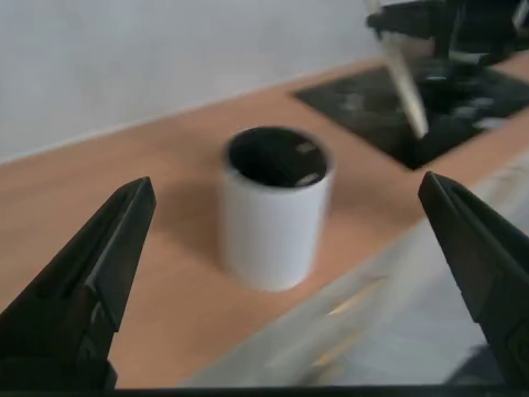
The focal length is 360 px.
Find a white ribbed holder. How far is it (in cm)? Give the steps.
Pixel: (271, 215)
Endpoints: (222, 205), (324, 217)
Apparent size = sqrt((324 - 222)^2 + (217 - 205)^2) = 103 px
Real size: about 12.9 cm
Distance = focal length * real size / apparent size = 360 * 12.9 / 103 = 45.1 cm
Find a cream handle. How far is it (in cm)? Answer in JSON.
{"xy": [349, 302], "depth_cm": 71.6}
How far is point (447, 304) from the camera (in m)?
1.510
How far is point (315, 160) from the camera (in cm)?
45.9
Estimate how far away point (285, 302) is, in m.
0.525
